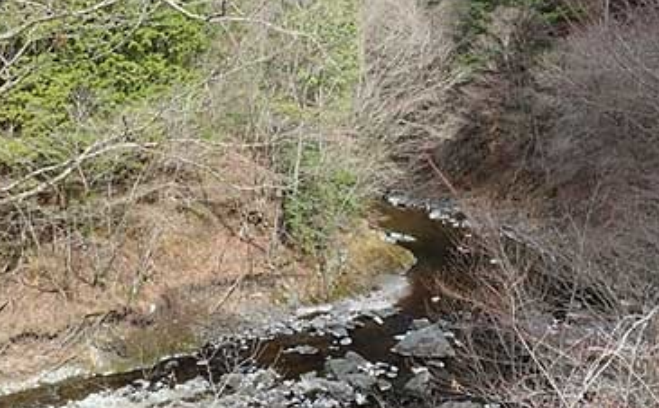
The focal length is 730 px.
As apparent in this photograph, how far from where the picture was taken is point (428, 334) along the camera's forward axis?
1129cm

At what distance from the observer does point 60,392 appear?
9611 millimetres

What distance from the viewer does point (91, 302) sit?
37.4 ft

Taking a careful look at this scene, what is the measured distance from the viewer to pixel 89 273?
11754 mm

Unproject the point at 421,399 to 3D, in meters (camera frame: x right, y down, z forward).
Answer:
(1.19, 2.54, 9.28)

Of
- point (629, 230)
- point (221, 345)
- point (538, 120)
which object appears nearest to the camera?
point (629, 230)

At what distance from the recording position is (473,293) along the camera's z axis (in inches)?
415

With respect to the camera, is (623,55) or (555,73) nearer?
(623,55)

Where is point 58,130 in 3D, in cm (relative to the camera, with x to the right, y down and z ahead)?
(-374, -100, 1019)

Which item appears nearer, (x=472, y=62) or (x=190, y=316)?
(x=190, y=316)

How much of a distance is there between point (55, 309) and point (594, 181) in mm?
10468

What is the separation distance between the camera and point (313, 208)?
45.5 feet

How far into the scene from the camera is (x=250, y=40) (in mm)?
11635

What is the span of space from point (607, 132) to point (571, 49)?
7.14 feet

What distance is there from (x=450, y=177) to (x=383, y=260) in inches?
269

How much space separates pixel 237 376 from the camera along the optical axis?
10.0m

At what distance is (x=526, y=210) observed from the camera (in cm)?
1585

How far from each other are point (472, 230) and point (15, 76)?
1344 centimetres

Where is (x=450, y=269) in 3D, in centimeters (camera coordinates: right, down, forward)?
(241, 132, 1438)

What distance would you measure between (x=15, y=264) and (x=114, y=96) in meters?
3.20

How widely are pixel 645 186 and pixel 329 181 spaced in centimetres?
563

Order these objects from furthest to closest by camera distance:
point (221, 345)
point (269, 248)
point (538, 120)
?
point (538, 120) > point (269, 248) > point (221, 345)

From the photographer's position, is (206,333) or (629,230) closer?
(629,230)
